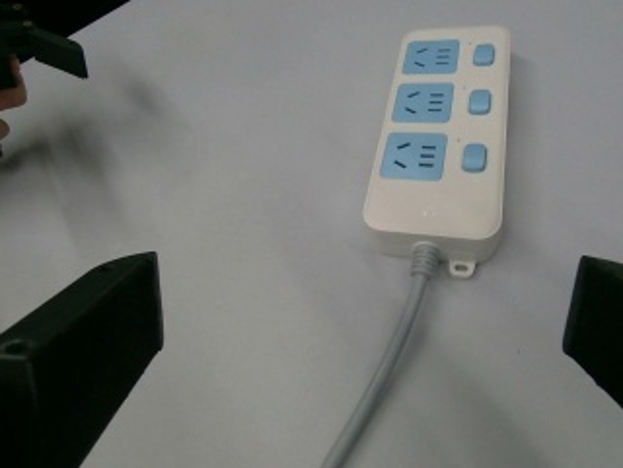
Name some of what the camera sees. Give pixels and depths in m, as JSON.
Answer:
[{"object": "strip", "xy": [437, 137], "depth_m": 0.240}]

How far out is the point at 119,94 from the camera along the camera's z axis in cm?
40.0

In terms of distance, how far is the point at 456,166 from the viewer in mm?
227

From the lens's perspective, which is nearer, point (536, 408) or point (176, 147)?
point (536, 408)

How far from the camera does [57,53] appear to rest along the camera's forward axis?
12.13 inches

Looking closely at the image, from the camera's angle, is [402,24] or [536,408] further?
[402,24]

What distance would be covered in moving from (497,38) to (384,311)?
0.19 m

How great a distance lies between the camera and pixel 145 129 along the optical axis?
363 mm

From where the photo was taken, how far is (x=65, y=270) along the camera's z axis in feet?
0.99

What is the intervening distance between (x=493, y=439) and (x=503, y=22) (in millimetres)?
292

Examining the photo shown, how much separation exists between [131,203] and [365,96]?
193mm

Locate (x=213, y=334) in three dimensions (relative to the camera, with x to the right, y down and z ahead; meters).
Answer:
(-0.057, 0.058, 0.247)

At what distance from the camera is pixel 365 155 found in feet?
0.93

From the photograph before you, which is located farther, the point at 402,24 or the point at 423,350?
the point at 402,24

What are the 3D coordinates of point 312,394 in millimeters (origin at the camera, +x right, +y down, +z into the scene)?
(1, 81, 214)

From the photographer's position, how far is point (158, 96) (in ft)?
1.25

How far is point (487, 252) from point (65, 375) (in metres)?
0.20

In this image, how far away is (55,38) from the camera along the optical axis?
305 millimetres
